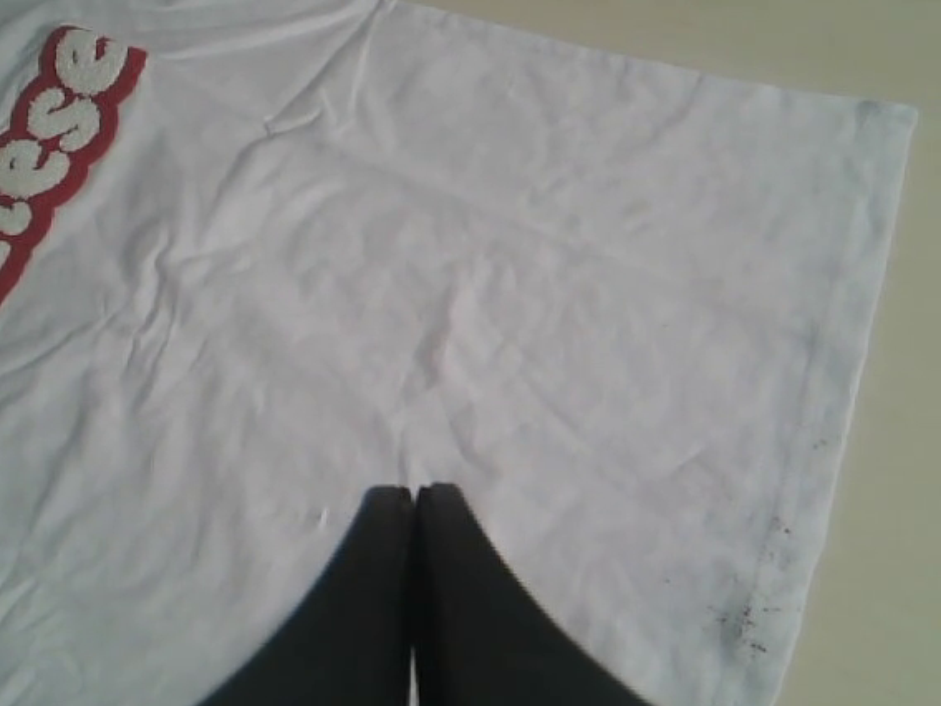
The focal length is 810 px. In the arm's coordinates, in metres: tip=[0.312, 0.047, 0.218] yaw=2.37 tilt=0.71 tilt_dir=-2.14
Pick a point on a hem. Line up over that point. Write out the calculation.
Hem: pixel (832, 367)
Going straight down, the gripper lands at: (495, 584)
Gap right in the image ≈ 0.149 m
Gap up in the image ≈ 0.093 m
Image right, in the arm's axes = (cos(yaw), sin(yaw)) = (cos(2.37), sin(2.37)) = (-0.717, 0.697)
Image up, in the arm's axes = (-sin(yaw), cos(yaw)) = (-0.697, -0.717)
Move = gap right * image right + gap up * image up = 0.149 * (-0.717, 0.697) + 0.093 * (-0.697, -0.717) = (-0.172, 0.037) m
Goal = tip + move = (0.312, 0.047) + (-0.172, 0.037) = (0.140, 0.084) m
Length of the move = sqrt((-0.172)^2 + 0.037^2) = 0.176 m
Lined up before the move (within 0.02 m)? 0.176 >= 0.02, so no
